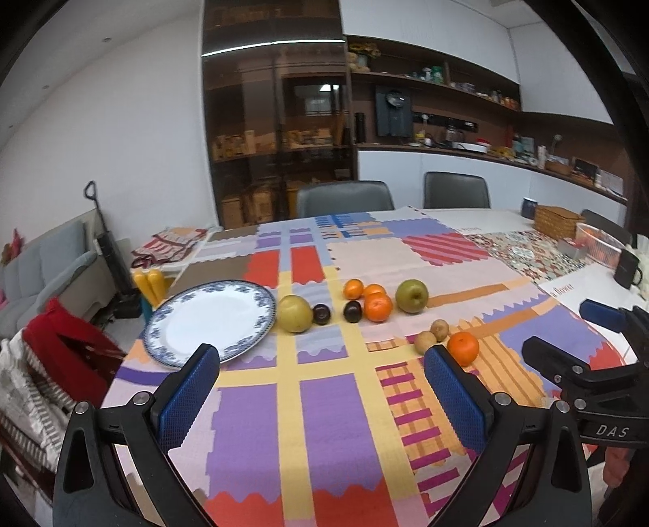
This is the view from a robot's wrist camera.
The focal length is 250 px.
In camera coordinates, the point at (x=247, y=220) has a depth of 58.9 inches.
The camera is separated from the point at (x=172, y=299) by 15.4 inches.
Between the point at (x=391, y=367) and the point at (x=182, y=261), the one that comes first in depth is the point at (x=391, y=367).
